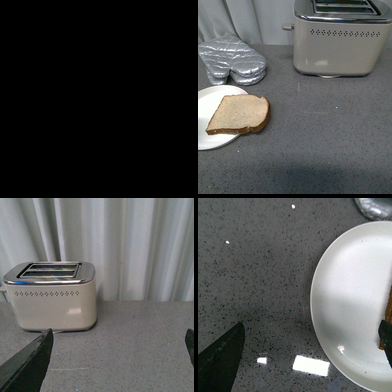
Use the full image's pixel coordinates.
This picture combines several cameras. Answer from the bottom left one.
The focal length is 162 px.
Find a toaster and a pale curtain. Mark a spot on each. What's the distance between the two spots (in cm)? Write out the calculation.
Toaster: pixel (51, 297), depth: about 42.9 cm
Pale curtain: pixel (147, 246), depth: about 55.2 cm
Difference in the image plane: about 33.9 cm
Depth difference = 55.2 - 42.9 = 12.3 cm
Distance = sqrt(difference in the image plane^2 + depth difference^2) = sqrt(33.9^2 + 12.3^2) = 36.1 cm
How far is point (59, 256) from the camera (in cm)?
61.7
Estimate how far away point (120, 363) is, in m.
0.408
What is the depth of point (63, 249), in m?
0.580
